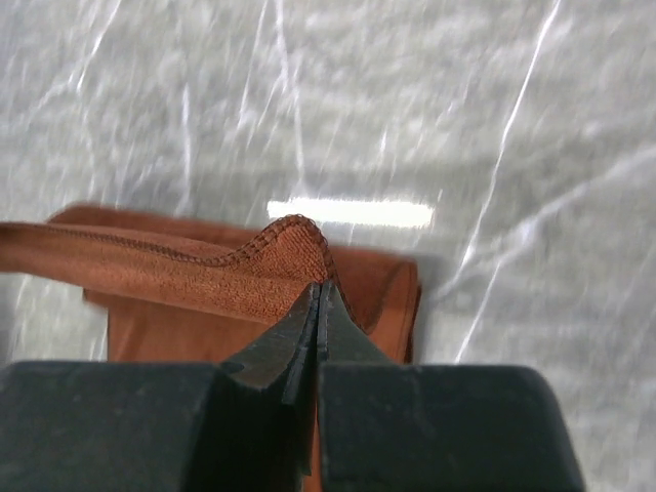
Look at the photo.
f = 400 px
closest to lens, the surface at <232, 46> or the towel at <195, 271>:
the towel at <195, 271>
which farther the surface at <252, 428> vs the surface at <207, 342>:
the surface at <207, 342>
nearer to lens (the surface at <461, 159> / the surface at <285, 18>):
the surface at <461, 159>
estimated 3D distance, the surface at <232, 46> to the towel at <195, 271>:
22.6cm
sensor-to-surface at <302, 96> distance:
29.7cm
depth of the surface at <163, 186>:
35.3cm
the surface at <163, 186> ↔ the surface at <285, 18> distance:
17.2cm
